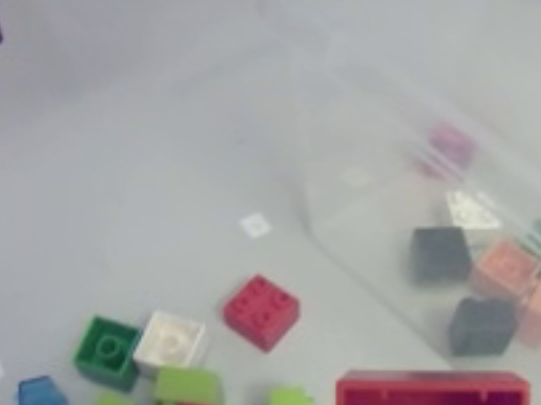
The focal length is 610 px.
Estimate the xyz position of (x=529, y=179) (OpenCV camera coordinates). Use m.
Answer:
(0.082, -0.008, 0.181)

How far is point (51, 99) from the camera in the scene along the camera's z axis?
1.682ft

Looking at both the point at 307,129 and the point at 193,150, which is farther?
the point at 193,150

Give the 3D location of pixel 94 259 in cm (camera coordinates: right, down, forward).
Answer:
(-11.8, 3.5, 39.2)

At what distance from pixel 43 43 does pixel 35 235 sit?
258 millimetres

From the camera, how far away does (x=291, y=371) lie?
331mm

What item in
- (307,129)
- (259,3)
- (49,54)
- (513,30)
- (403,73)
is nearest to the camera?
(403,73)

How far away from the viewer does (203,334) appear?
1.071ft

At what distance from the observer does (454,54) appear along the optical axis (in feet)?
1.281

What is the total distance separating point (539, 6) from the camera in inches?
13.16

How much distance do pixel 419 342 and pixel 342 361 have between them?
0.157ft

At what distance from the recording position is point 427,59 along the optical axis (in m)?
0.380

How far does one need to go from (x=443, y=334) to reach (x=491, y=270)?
84mm

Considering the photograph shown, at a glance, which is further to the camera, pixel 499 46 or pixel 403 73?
pixel 499 46

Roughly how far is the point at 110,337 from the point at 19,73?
334mm

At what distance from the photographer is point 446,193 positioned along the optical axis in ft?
0.784

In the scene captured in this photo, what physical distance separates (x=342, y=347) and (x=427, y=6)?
21.0 cm

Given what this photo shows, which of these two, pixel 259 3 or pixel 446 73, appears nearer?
pixel 259 3

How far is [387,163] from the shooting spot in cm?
26.9

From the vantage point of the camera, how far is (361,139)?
0.277 m

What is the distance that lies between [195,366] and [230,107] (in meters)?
0.235

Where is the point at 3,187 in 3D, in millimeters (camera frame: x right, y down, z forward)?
(-210, -16, 442)

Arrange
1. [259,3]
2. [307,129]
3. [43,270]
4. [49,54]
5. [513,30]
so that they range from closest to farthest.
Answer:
[259,3] → [307,129] → [513,30] → [43,270] → [49,54]
